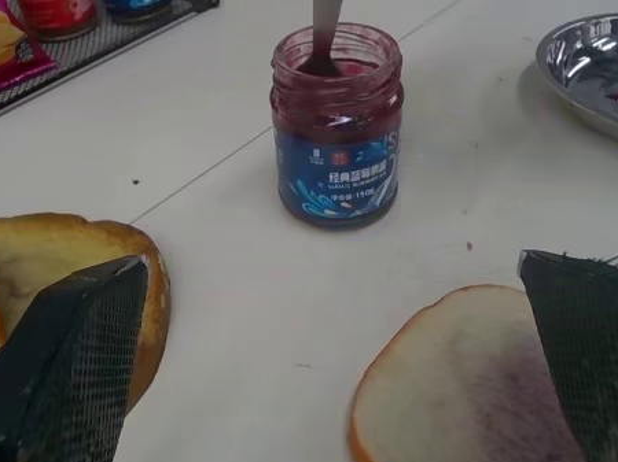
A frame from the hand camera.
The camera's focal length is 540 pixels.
camera depth of the spoon @ column 327, row 7 = 21.4 centimeters
camera depth of the jam @ column 337, row 125 = 22.0 centimeters
camera depth of the spot at pixel column 458, row 220 = 26.1 centimeters
